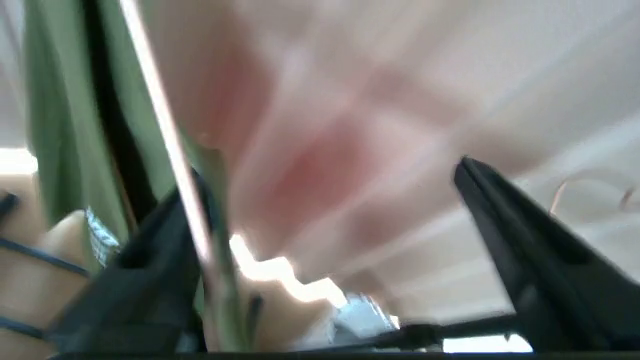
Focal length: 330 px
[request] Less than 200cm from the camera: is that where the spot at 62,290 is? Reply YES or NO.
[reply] YES
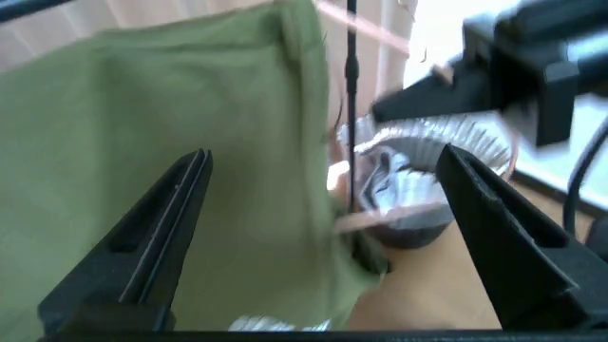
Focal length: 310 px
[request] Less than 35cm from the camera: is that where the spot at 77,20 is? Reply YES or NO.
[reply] NO
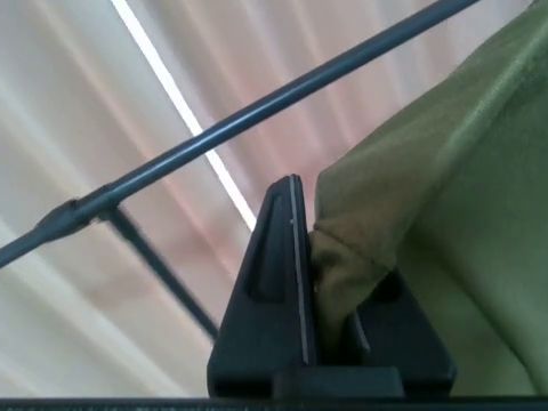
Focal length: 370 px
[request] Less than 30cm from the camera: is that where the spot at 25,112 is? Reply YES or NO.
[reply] NO
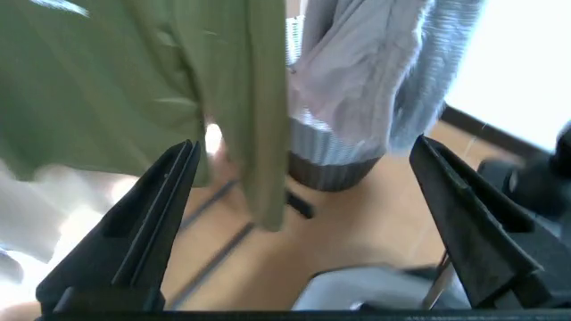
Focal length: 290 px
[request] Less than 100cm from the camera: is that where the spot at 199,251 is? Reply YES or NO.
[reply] YES
